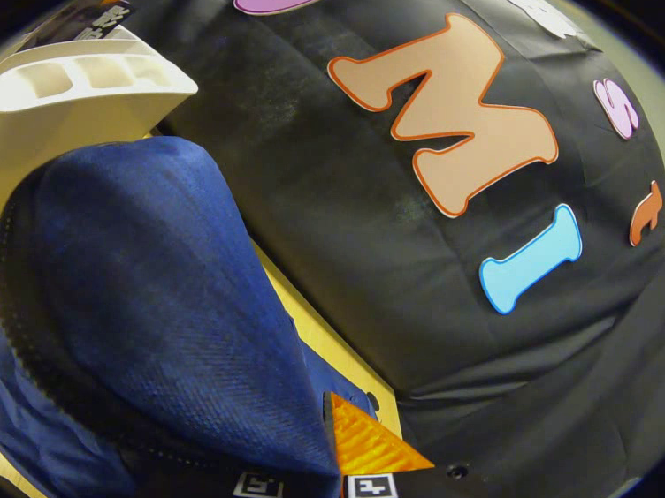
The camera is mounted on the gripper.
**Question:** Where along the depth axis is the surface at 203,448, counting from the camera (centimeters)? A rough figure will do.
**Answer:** 6 centimeters

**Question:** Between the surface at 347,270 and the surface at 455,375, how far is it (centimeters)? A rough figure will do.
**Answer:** 43 centimeters

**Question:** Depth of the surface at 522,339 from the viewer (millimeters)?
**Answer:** 549 millimeters

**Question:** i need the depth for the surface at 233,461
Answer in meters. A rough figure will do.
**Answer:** 0.06 meters

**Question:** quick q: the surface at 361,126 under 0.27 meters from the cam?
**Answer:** No

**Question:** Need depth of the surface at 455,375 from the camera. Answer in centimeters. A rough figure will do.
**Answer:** 60 centimeters

